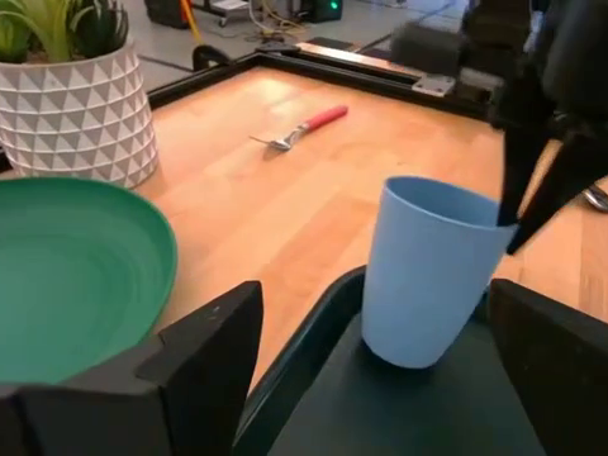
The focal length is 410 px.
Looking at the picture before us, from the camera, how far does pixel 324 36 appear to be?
393.0cm

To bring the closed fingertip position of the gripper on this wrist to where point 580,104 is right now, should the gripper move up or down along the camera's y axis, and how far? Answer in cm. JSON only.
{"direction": "up", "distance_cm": 6.3}

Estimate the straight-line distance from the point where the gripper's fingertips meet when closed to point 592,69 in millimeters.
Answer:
106

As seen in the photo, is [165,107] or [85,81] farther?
[165,107]

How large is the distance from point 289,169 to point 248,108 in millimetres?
170

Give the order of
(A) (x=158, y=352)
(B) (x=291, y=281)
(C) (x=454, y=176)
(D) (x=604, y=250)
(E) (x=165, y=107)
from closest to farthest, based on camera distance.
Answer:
(A) (x=158, y=352)
(B) (x=291, y=281)
(D) (x=604, y=250)
(C) (x=454, y=176)
(E) (x=165, y=107)

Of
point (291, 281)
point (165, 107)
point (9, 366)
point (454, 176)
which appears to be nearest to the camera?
point (9, 366)

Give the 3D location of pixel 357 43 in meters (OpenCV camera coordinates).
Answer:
(0.502, -1.705, 3.768)

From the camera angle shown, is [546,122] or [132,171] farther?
[132,171]

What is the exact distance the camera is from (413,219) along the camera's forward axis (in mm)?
201

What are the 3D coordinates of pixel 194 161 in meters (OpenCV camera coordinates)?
(-0.120, -0.073, 0.461)

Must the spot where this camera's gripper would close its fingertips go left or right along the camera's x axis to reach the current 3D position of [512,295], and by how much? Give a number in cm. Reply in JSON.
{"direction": "right", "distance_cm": 2.9}

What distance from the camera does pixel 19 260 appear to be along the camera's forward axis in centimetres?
32.9

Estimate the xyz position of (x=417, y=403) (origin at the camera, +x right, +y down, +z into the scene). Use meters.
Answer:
(0.069, 0.107, 0.244)

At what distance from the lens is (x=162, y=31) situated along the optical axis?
376.5cm

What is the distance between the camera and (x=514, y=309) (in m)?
0.087

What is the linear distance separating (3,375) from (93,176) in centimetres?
18.5

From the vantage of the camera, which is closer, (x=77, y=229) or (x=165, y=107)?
(x=77, y=229)

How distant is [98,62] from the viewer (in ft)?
1.103

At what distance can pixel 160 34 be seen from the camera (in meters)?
3.661

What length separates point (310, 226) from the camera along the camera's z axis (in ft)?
1.243

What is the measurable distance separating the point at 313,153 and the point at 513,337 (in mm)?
416

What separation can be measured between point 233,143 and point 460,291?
0.355 meters

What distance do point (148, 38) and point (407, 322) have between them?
3.980 metres

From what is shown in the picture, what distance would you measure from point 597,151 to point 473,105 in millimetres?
451

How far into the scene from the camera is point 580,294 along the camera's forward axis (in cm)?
31.9

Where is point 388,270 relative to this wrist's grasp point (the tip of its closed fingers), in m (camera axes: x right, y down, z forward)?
(0.028, 0.003, 0.114)
